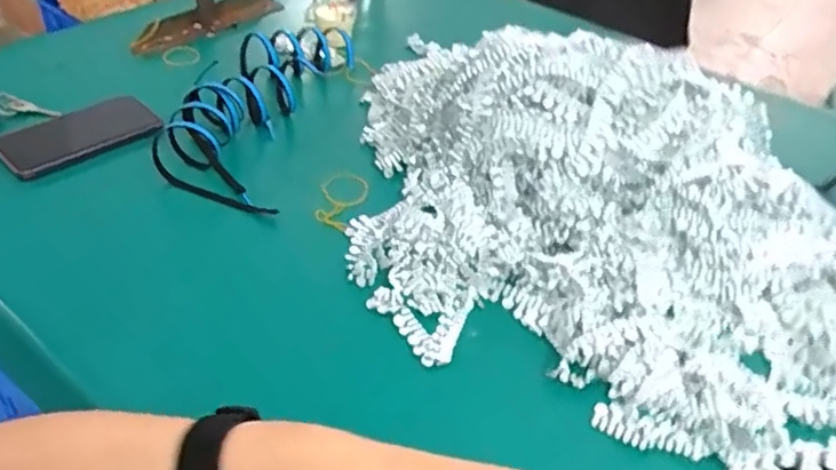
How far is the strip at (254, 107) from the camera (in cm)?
81.3
